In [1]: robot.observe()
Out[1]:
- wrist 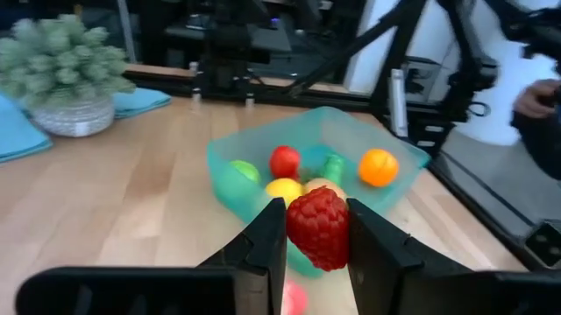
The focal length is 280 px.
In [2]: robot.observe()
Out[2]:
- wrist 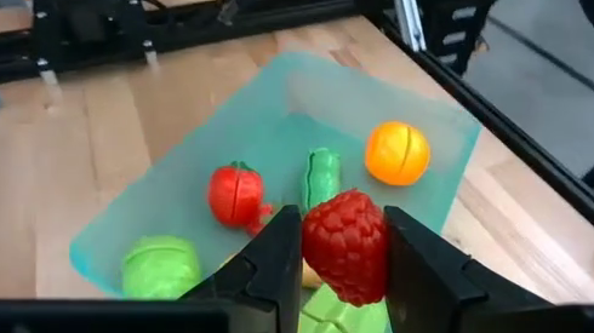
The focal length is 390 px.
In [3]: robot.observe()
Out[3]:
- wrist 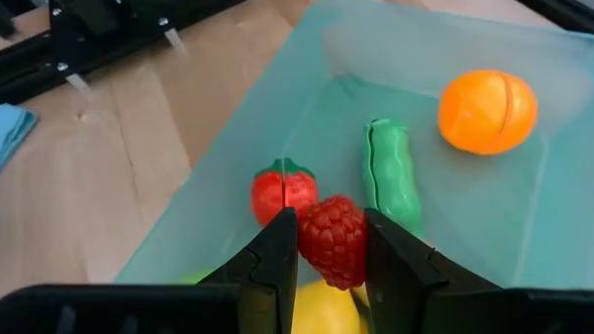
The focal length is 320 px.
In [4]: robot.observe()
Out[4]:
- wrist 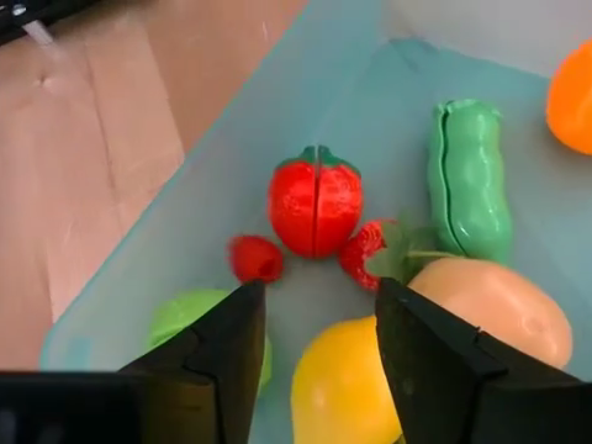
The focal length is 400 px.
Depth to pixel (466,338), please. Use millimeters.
Roughly 72 mm.
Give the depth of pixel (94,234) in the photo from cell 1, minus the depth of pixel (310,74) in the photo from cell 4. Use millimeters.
56 mm.
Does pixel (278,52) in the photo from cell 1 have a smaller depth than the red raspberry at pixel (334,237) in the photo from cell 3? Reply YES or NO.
NO.
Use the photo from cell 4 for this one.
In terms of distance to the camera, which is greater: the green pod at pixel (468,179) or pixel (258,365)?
The green pod at pixel (468,179).
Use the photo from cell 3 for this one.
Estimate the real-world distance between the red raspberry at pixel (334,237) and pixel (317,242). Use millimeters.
Roughly 5 mm.
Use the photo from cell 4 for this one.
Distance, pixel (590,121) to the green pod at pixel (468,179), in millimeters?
Roughly 57 mm.
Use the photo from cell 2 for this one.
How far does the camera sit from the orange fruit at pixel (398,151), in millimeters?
Roughly 314 mm.
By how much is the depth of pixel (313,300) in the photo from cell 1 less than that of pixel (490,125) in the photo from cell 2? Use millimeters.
154 mm.
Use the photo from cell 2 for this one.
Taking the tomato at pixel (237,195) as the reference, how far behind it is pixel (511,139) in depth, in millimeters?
Roughly 101 mm.
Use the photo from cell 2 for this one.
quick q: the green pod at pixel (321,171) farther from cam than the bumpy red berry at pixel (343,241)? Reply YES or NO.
YES.
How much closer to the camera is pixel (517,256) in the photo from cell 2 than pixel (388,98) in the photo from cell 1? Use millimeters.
350 mm.
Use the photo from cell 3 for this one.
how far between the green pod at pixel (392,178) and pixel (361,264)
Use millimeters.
Roughly 107 mm.
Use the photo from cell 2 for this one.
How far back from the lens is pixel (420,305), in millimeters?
Roughly 75 mm.
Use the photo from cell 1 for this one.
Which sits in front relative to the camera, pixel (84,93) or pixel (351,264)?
Pixel (351,264).
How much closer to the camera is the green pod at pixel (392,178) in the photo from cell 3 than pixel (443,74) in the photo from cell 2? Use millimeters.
270 mm.
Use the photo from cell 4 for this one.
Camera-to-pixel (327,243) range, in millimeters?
Roughly 175 mm.
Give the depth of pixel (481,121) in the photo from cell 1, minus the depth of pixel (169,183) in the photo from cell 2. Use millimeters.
2406 mm.
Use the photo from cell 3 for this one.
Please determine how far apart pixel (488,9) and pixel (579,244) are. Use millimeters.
Roughly 219 mm.
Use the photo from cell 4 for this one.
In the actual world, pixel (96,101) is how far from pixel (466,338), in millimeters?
Roughly 272 mm.
